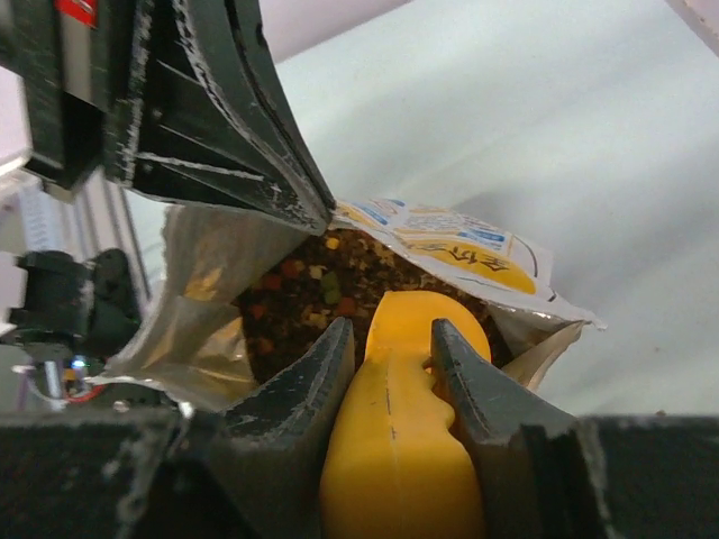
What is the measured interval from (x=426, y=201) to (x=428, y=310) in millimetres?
374

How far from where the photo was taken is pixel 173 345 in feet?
0.93

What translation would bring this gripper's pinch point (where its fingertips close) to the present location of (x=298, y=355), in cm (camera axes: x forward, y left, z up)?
(21.4, 5.5, -4.6)

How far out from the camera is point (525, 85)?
1.829 feet

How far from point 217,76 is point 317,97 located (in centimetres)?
49.6

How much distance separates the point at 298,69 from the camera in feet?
2.09

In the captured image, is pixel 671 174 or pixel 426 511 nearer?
pixel 426 511

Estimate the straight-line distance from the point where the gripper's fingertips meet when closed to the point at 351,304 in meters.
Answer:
0.23

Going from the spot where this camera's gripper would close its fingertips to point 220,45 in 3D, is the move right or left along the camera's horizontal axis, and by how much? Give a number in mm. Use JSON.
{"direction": "left", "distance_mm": 51}

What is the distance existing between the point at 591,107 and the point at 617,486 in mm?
592

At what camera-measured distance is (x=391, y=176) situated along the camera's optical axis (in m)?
0.56

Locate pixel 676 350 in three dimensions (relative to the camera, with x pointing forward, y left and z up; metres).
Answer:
(0.429, -0.297, -0.076)

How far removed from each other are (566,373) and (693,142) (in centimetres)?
29.1

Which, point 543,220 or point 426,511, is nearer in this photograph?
point 426,511

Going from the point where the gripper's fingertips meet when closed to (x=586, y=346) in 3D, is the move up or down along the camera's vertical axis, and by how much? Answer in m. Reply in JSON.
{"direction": "down", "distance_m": 0.056}

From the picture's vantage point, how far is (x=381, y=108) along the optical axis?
590 mm

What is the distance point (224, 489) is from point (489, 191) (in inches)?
20.21

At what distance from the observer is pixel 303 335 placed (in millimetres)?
369

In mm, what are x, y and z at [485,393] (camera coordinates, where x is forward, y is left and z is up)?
(86, -23, -22)

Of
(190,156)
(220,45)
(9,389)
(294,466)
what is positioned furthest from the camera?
(9,389)

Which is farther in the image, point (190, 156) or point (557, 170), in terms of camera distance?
point (557, 170)

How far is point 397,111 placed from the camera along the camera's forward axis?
22.96 inches

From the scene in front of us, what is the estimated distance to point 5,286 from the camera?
0.41m

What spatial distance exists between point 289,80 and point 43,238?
368 mm

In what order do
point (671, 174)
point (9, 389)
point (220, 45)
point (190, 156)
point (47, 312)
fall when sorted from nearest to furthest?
point (220, 45), point (190, 156), point (47, 312), point (671, 174), point (9, 389)

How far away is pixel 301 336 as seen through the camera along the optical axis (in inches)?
14.50

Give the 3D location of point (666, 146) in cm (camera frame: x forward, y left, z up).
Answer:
(49.7, -33.2, 13.3)
